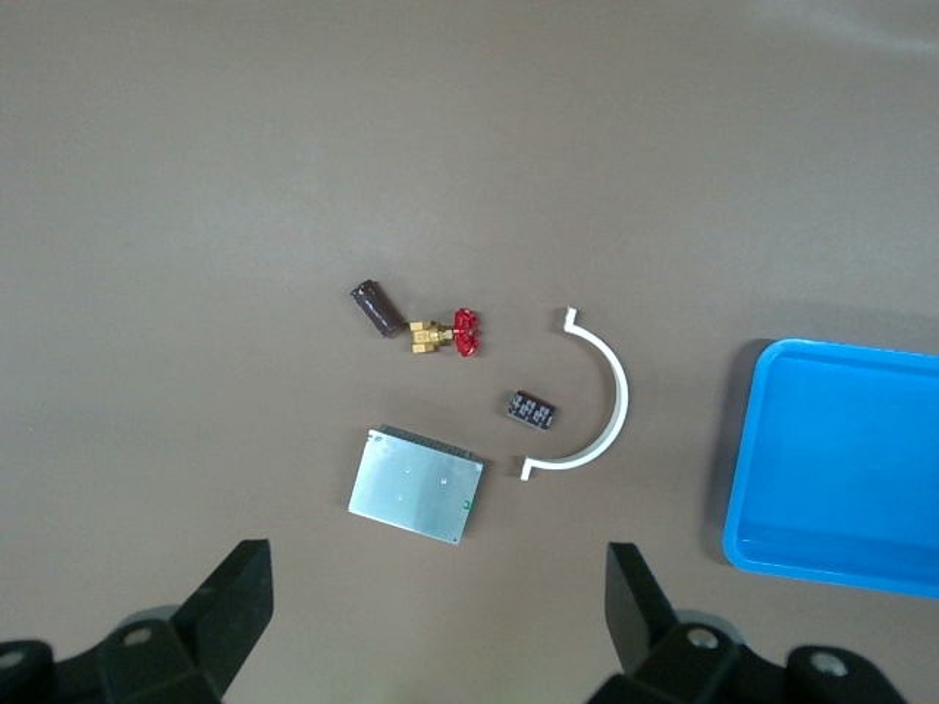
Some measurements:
Measure the width of the box from the image.
a. 79 mm b. 132 mm c. 28 mm d. 47 mm
Answer:
b
Quick one: depth of the valve?
a. 323 mm b. 623 mm
Answer:
b
Estimate, in the real 3D scene, the distance from the longer capacitor @ <374, 308> to the valve @ <445, 333>.
a. 137 mm b. 81 mm
Answer:
b
In the actual world, the box @ <418, 484> is how far from the short capacitor @ <531, 409>?
a. 149 mm b. 711 mm c. 325 mm d. 1557 mm
Answer:
a
depth of the box
a. 430 mm b. 624 mm
Answer:
b
